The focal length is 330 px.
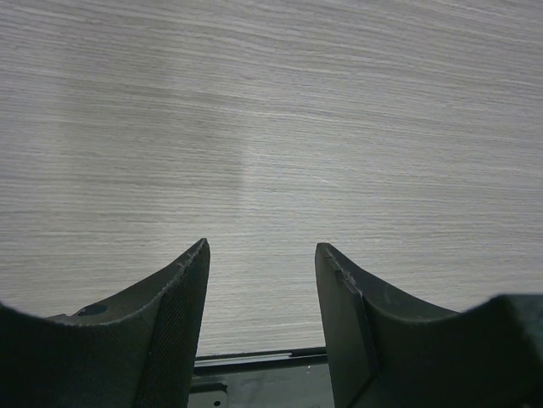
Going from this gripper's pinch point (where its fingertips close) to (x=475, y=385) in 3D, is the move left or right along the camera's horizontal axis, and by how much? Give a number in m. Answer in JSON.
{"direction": "right", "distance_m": 0.030}

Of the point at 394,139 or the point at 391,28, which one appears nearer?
the point at 391,28

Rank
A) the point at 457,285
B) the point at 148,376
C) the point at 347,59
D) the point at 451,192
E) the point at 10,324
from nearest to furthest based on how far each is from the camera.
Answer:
1. the point at 10,324
2. the point at 148,376
3. the point at 347,59
4. the point at 451,192
5. the point at 457,285

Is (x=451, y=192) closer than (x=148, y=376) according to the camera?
No

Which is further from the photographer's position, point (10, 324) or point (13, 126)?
point (13, 126)

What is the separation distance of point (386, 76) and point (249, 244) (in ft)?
0.606

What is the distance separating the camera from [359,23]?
0.863ft

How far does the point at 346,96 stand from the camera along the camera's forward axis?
0.906ft

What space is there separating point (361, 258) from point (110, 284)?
224mm

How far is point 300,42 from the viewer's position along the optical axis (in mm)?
255

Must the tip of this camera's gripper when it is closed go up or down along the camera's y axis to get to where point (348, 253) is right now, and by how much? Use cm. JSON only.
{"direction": "down", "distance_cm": 2.7}

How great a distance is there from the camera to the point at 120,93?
233 mm

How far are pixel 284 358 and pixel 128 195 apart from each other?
0.217 m

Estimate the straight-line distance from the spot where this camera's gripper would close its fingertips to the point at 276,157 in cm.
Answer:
13.8

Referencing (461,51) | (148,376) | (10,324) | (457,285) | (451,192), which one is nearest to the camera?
(10,324)

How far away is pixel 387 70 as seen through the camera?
0.917ft

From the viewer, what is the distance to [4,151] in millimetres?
224

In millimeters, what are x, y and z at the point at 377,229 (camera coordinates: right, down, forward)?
(101, 22, 319)

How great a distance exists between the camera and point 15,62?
213 millimetres

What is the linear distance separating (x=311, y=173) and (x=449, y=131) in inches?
5.56

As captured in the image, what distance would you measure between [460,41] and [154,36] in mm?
255

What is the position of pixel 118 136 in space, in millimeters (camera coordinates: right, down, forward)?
(-112, -50, 240)

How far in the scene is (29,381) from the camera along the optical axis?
0.040 meters

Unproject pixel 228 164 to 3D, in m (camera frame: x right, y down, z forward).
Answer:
(-0.035, -0.033, 0.266)

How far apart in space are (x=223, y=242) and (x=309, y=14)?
0.631 feet

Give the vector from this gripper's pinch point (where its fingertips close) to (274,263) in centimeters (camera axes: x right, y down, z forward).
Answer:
(0.5, 3.4, 15.1)

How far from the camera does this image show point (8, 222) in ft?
0.775
